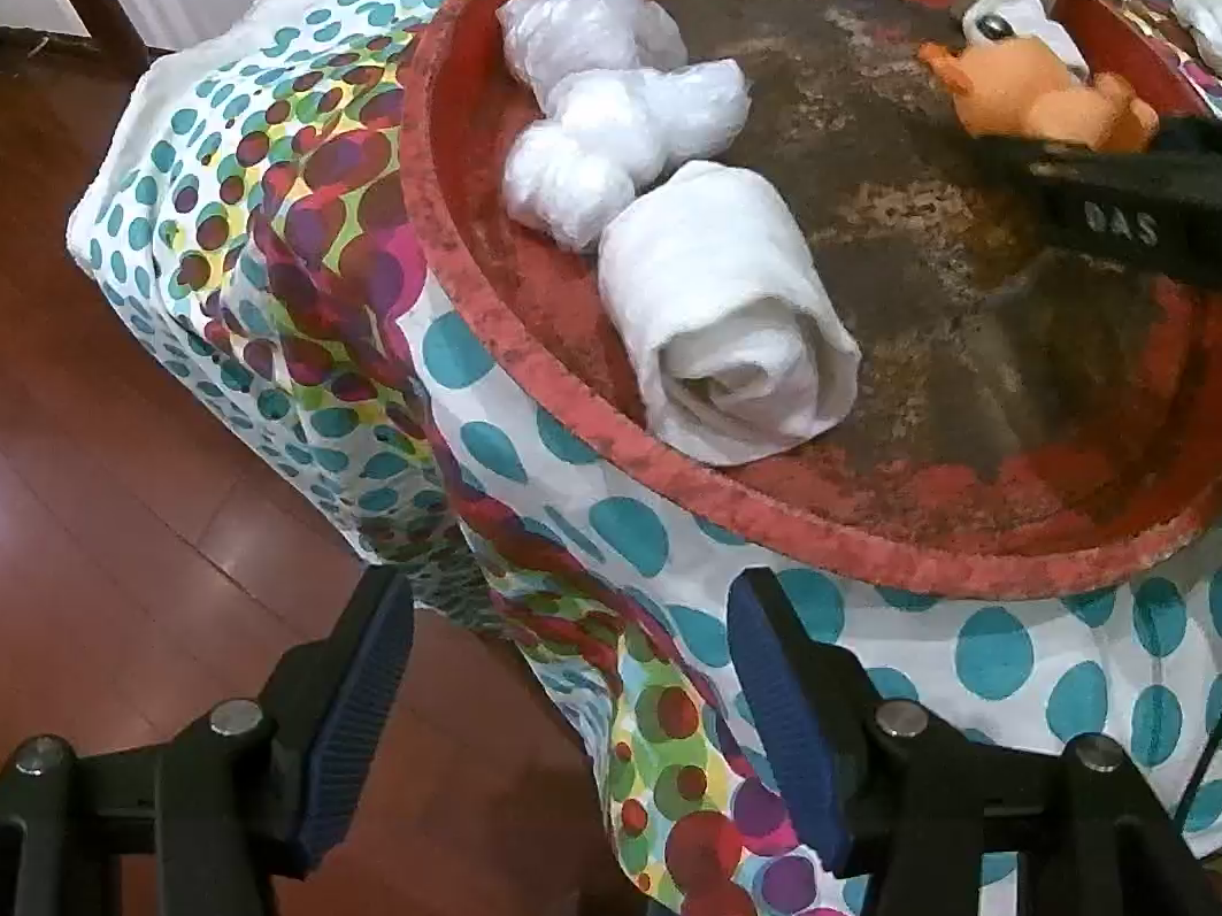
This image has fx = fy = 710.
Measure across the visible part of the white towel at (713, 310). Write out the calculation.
Physical span ≈ 7.2 cm
Edge pixels: (653, 190), (783, 451)
Span in the image = √((783 − 653)² + (451 − 190)²) = 292 px
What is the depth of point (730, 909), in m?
0.206
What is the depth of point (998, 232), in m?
0.206
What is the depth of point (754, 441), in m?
0.169
